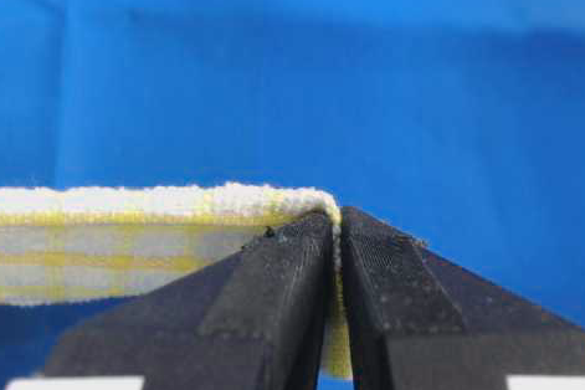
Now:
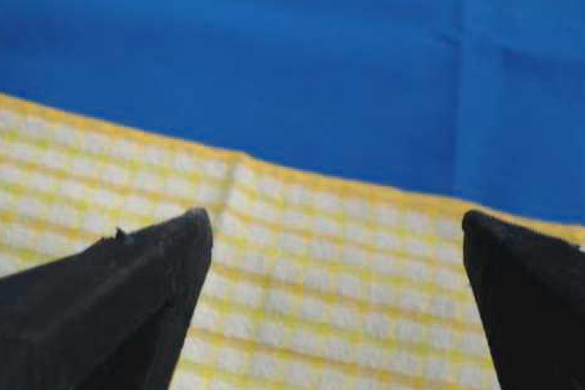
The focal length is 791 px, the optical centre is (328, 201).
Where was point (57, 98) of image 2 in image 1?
out of view
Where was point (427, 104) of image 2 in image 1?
[24, 103]
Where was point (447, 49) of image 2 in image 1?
[54, 19]
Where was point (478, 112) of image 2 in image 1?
[98, 103]
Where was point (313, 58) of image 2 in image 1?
out of view
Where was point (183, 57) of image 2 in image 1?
out of view
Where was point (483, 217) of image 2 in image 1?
on the gripper
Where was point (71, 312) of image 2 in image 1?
on the gripper
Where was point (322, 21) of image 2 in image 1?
out of view
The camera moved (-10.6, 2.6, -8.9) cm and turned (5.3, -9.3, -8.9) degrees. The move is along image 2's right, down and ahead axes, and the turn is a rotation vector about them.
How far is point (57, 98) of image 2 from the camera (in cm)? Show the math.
Same point in image 1: out of view, so can't triangulate
Depth ~ 36.0 cm
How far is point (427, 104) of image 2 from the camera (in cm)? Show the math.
Same point in image 1: (24, 103)
Lens distortion: small
Without the rotation = (24, 103) rotated by (-5.3, 9.3, 8.9) degrees = (177, 146)
Parallax in x = 177 - 427 = -250 px
Pixels from centre = 177 - 328 = -151 px
Depth = (focal length * move right - pixels from centre * move ahead) / parallax = (791 * (-10.6) - (-151) * (-8.9)) / (-250) = (-8384.6 - 1343.9) / (-250) = -9728.5 / (-250) = 38.9 cm
